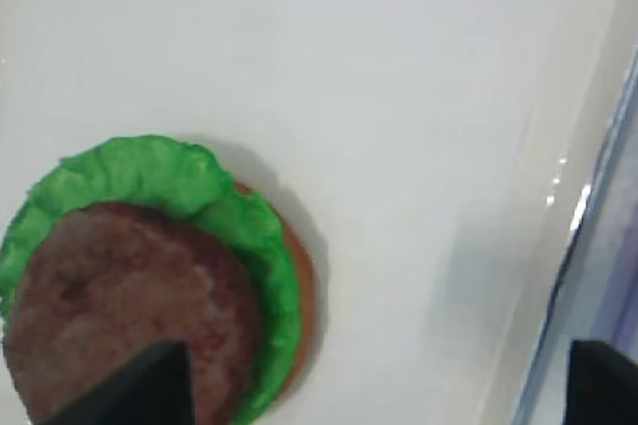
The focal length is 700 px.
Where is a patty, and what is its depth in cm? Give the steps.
Location: (123, 278)
Edge pixels: (15, 301), (259, 346)
Size in the image = √((259 - 15)² + (346 - 301)²) = 248 px
Actual size ≈ 8.6 cm
Distance = focal length × actual size / size in the image = 700 × 8.6 / 248 = 24.3 cm
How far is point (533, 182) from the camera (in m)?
0.243
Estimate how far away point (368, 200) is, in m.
0.257
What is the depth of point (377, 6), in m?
0.246
